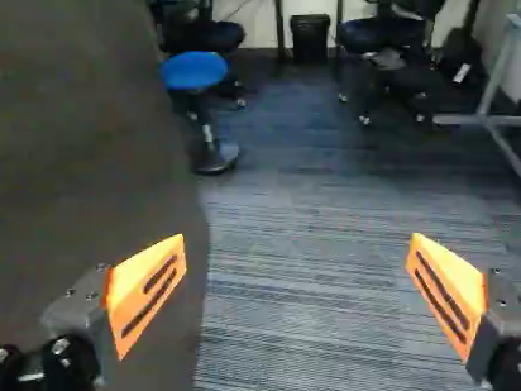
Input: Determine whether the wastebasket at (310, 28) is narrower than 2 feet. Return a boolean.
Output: true
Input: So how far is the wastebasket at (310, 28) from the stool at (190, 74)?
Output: ~5.7 feet
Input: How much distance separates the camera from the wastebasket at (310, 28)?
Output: ~9.0 feet
